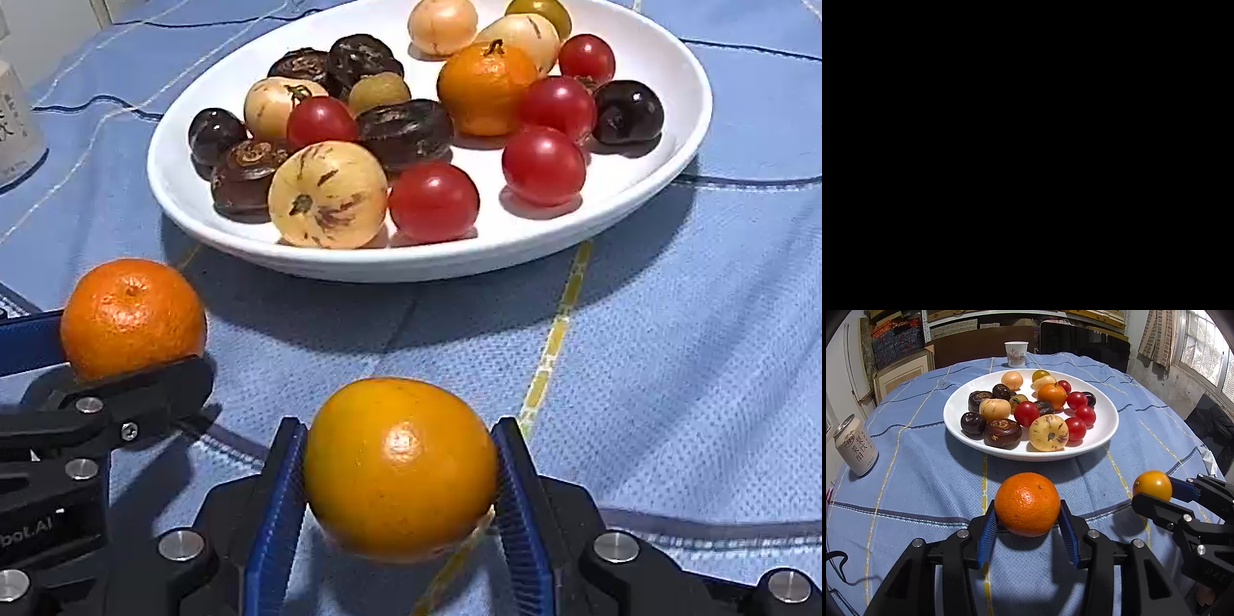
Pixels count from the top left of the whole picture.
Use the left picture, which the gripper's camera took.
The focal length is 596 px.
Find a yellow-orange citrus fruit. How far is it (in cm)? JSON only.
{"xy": [402, 466], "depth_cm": 10.0}
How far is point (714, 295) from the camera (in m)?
0.185
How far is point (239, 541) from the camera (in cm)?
7.9
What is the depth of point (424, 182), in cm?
19.6
